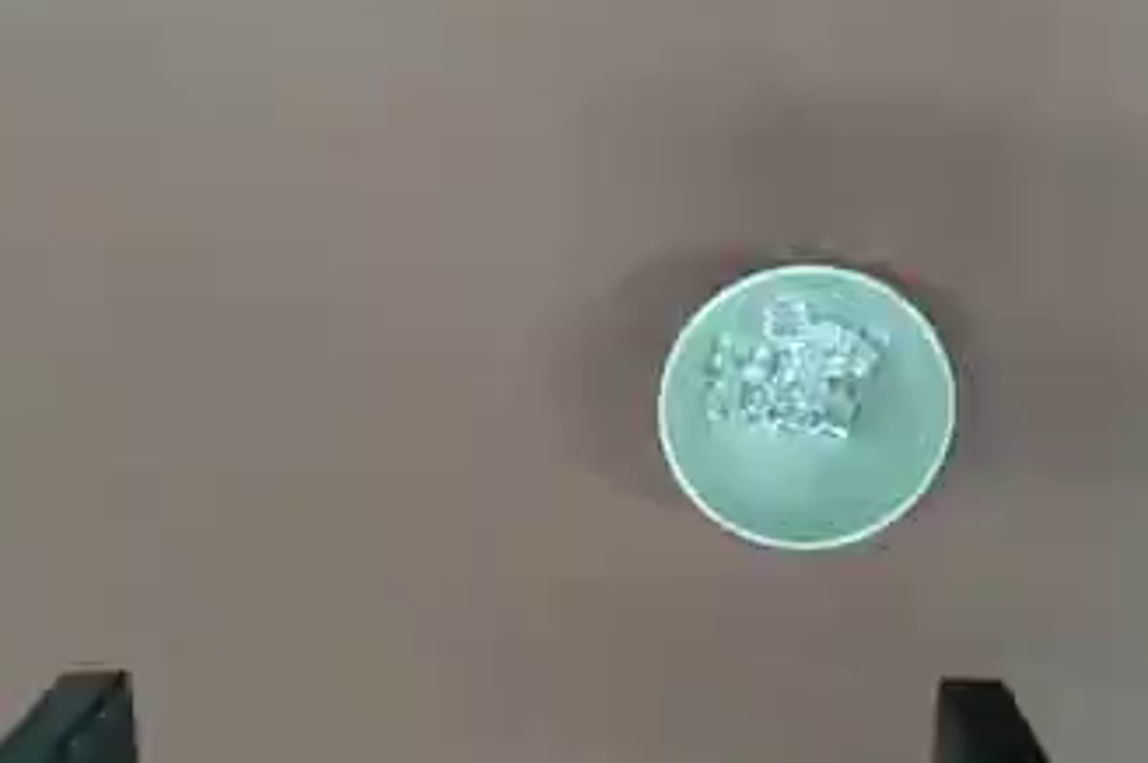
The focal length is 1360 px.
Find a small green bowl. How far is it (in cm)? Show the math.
Position in the image: (775, 488)
Edges: (659, 407), (953, 407)
Size in pixels = 953 - 659 = 294 px
Real size ≈ 12.1 cm
Depth = focal length × real size / size in pixels = 1360 × 12.1 / 294 = 56.0 cm
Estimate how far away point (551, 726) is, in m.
0.64
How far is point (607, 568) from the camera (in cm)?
62.5
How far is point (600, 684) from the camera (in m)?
0.64
